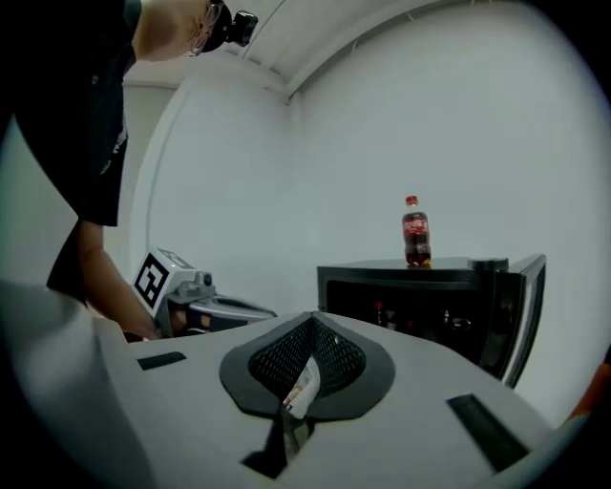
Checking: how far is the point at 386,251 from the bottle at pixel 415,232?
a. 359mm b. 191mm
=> a
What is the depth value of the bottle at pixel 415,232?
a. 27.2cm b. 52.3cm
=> a
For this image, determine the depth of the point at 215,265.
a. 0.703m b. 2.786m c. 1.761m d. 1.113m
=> a
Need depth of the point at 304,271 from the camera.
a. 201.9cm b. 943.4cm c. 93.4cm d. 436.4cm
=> c
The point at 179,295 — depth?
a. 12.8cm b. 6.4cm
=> a
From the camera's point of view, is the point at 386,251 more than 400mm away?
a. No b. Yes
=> b
